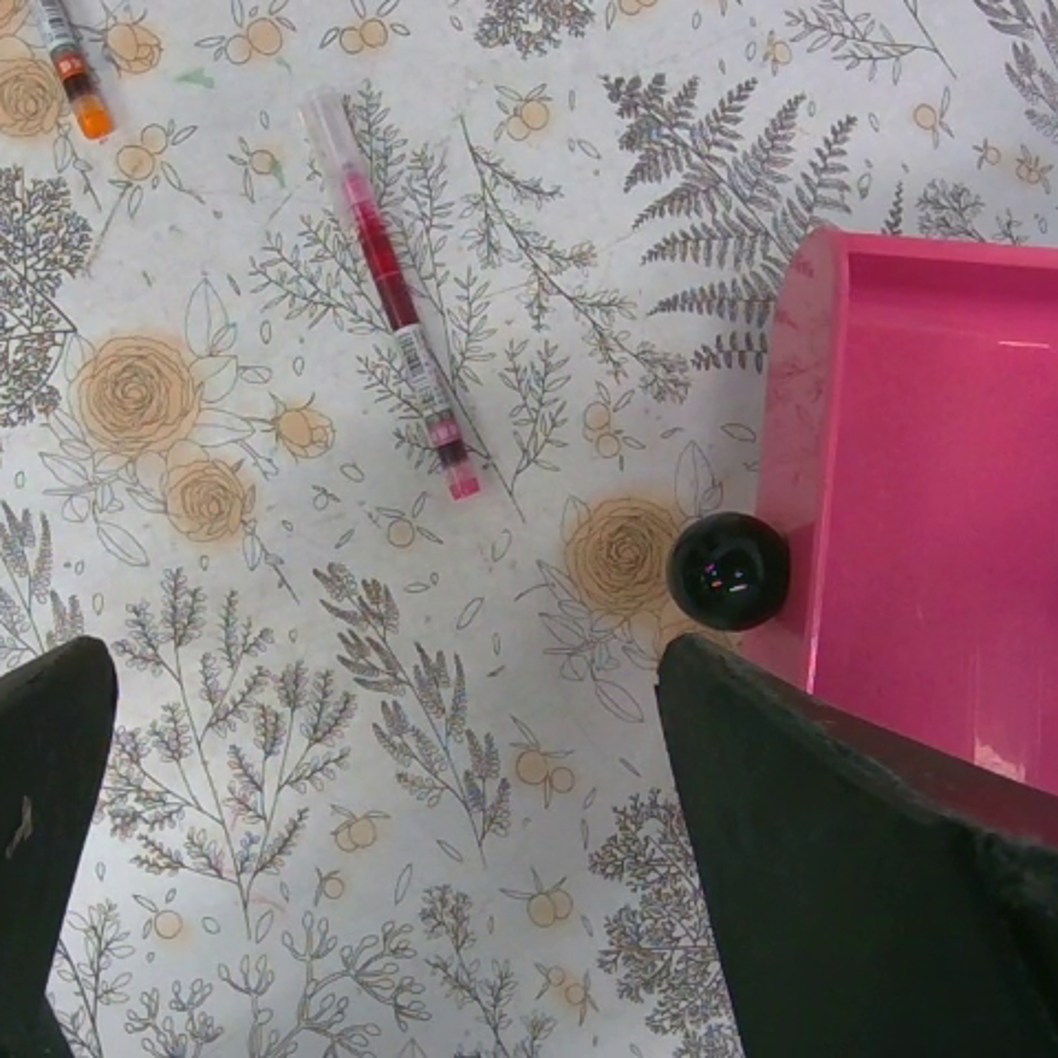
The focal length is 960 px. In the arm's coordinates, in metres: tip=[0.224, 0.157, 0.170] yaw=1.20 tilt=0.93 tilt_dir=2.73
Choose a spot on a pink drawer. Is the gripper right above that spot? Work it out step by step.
Pink drawer: pixel (1056, 488)
Spot straight below the gripper: (363, 621)
Offset right in the picture ≈ 0.186 m
Offset up in the picture ≈ 0.037 m
Picture right, in the arm's axes = (cos(yaw), sin(yaw)) = (cos(1.20), sin(1.20)) = (0.362, 0.932)
Picture up, in the arm's axes = (-sin(yaw), cos(yaw)) = (-0.932, 0.362)
Move = offset right × picture right + offset up × picture up = 0.186 × (0.362, 0.932) + 0.037 × (-0.932, 0.362) = (0.033, 0.187) m
New position = tip + move = (0.224, 0.157) + (0.033, 0.187) = (0.257, 0.344) m
Length of the move = √(0.033² + 0.187²) = 0.190 m
Lined up (within 0.02 m)? 0.190 ≥ 0.02, so no
